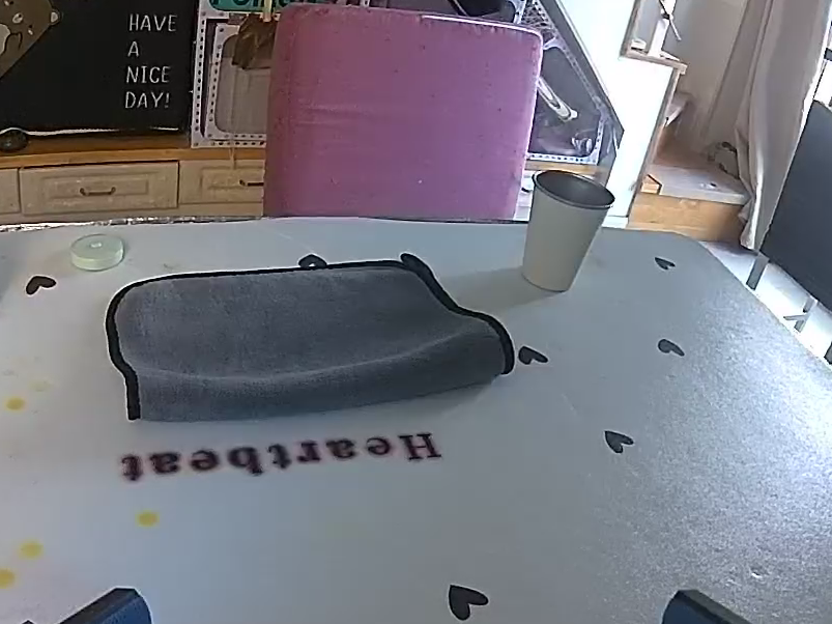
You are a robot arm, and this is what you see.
What's the cup at pixel [566, 214]'s width?
Answer: To fit around the cup at pixel [566, 214], the fingers should spread 64 millimeters.
i need the depth for the cup at pixel [566, 214]
Answer: The cup at pixel [566, 214] appears at a camera distance of 694 millimeters.
distance from camera to the grey towel?
Answer: Along the camera's viewing axis, the grey towel is 611 millimeters out.
How far apart are the grey towel at pixel [336, 336] and the cup at pixel [566, 214] in real space, point to point?
Answer: The estimated distance from the cup at pixel [566, 214] to the grey towel at pixel [336, 336] is 254 millimeters.
